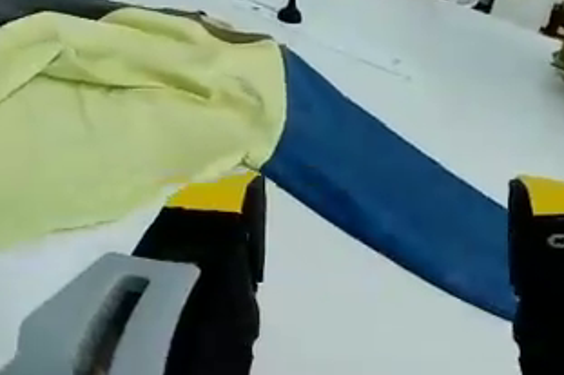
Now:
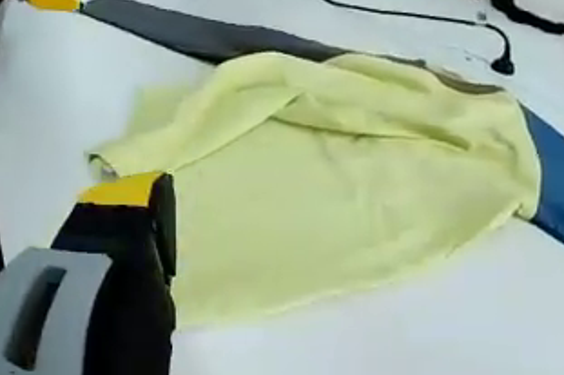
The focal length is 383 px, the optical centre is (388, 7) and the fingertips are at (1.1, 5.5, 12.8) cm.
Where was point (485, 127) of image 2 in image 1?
[234, 76]
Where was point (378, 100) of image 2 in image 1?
[136, 52]
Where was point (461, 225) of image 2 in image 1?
[179, 168]
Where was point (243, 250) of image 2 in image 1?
out of view
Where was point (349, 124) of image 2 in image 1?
[102, 76]
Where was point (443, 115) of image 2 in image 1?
[195, 64]
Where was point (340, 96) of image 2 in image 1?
[100, 51]
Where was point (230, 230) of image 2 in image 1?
out of view
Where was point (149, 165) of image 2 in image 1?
out of view
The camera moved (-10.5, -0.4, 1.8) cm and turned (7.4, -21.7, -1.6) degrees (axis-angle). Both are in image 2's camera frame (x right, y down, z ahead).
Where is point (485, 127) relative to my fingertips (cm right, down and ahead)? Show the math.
In image 1: (234, 76)
Lens distortion: too large to triangulate
Depth ≈ 34.2 cm
Right of the camera ≈ 9.2 cm
Down from the camera ≈ 11.4 cm
From the fingertips = (right, down, depth) − fingertips = (9.2, 11.4, 34.2) − (1.1, 5.5, 12.8) = (8.1, 5.9, 21.4) cm
Between the fingers? no
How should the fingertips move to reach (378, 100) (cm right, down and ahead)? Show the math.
In image 1: (136, 52)
Lens distortion: too large to triangulate
Depth ≈ 35.2 cm
Right of the camera ≈ -1.0 cm
Down from the camera ≈ 8.8 cm
From the fingertips = (right, down, depth) − fingertips = (-1.0, 8.8, 35.2) − (1.1, 5.5, 12.8) = (-2.1, 3.3, 22.4) cm
Between the fingers? no
